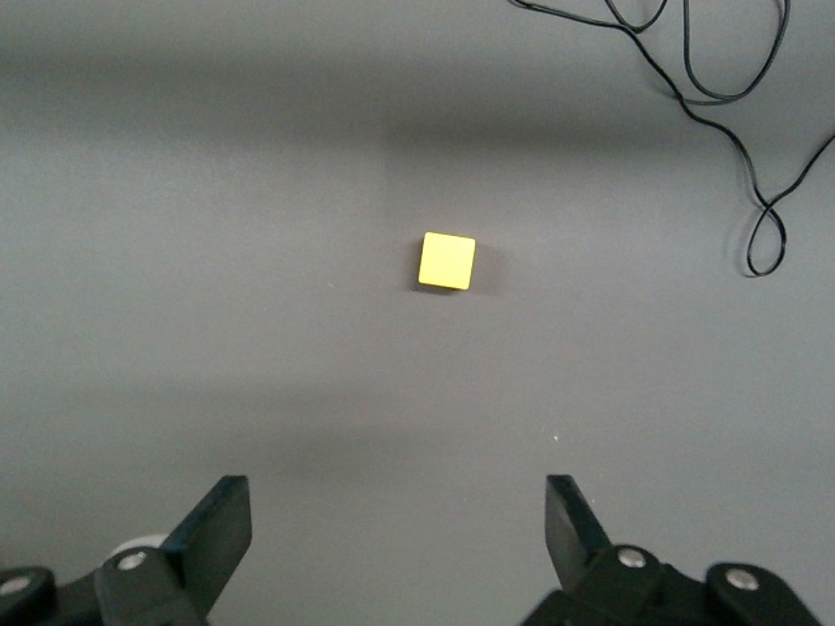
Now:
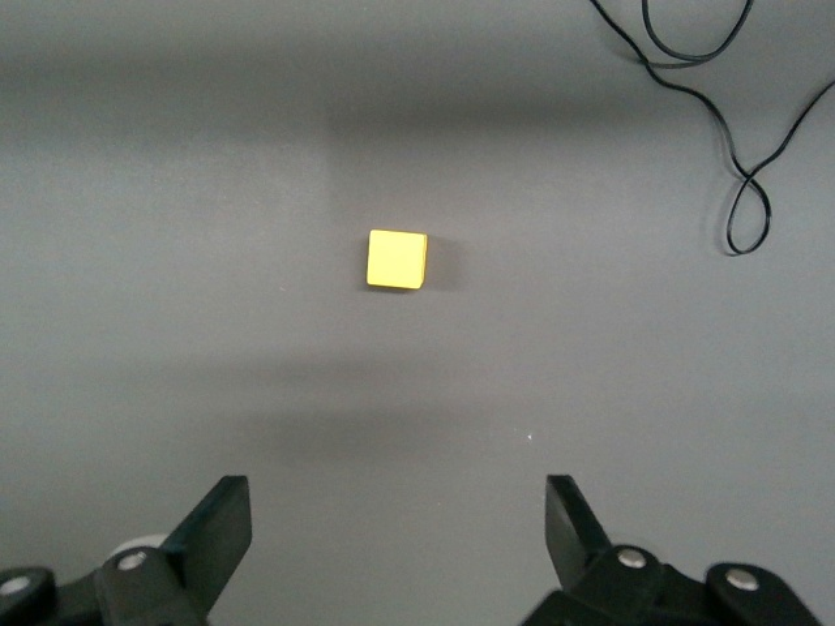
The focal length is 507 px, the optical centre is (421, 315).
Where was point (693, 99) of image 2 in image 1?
[720, 134]
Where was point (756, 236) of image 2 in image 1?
[772, 260]
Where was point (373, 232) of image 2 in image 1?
[428, 234]
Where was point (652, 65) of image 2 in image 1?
[686, 101]
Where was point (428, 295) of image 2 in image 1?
[471, 297]
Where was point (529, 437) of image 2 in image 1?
[555, 438]
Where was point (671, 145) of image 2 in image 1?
[699, 173]
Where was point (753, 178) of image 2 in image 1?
[772, 207]
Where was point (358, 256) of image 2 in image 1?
[407, 257]
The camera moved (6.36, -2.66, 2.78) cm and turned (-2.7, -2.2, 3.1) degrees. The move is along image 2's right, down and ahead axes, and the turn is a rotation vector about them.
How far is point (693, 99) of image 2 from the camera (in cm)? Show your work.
Match in image 1: (720, 134)
Lens distortion: small
With the camera's turn undone = (720, 134) rotated by (2.7, 2.2, -3.1) degrees = (742, 85)
Shift in x = 742 − 693 = 49 px
Pixels from centre = 742 − 421 = 321 px
Depth = (focal length × move right − pixels from centre × move ahead) ÷ shift = (507 × 6.36 − 321 × 2.78) ÷ 49 = (3224.52 − 892.38) ÷ 49 = 2332.14 ÷ 49 = 47.6 cm
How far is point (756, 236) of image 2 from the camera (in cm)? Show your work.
Match in image 1: (772, 260)
Lens distortion: small
With the camera's turn undone = (772, 260) rotated by (2.7, 2.2, -3.1) degrees = (800, 214)
Shift in x = 800 − 756 = 44 px
Pixels from centre = 800 − 421 = 379 px
Depth = (focal length × move right − pixels from centre × move ahead) ÷ shift = (507 × 6.36 − 379 × 2.78) ÷ 44 = (3224.52 − 1053.62) ÷ 44 = 2170.9 ÷ 44 = 49.3 cm
